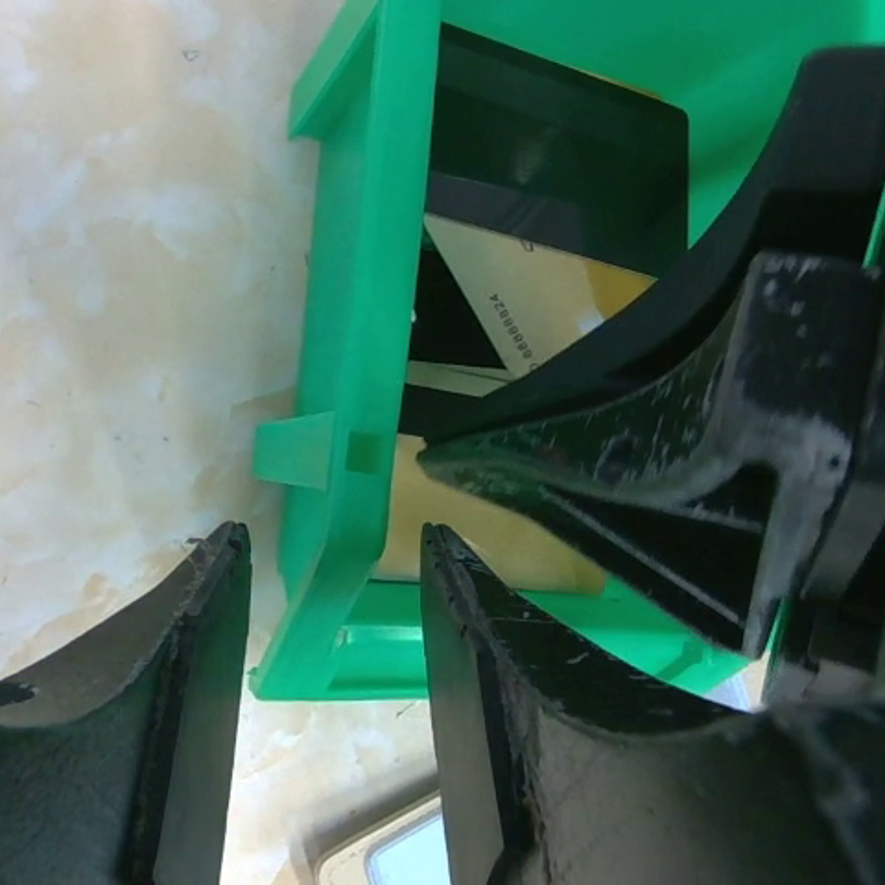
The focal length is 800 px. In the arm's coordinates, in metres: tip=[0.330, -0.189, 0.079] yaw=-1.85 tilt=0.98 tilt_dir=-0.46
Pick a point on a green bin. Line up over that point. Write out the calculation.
Green bin: at (703, 54)
Spot straight below the gripper: (334, 546)
Error right in the image ≈ 0.099 m
Error up in the image ≈ 0.121 m
Image right, in the arm's axes = (cos(yaw), sin(yaw)) = (cos(-1.85), sin(-1.85)) = (-0.276, -0.961)
Image up, in the arm's axes = (-sin(yaw), cos(yaw)) = (0.961, -0.276)
Move = error right × image right + error up × image up = 0.099 × (-0.276, -0.961) + 0.121 × (0.961, -0.276) = (0.089, -0.129) m
Goal = tip + move = (0.330, -0.189) + (0.089, -0.129) = (0.419, -0.318) m
Length of the move = √(0.089² + (-0.129)²) = 0.157 m
Lined up to begin with (within 0.02 m)? 0.157 ≥ 0.02, so no
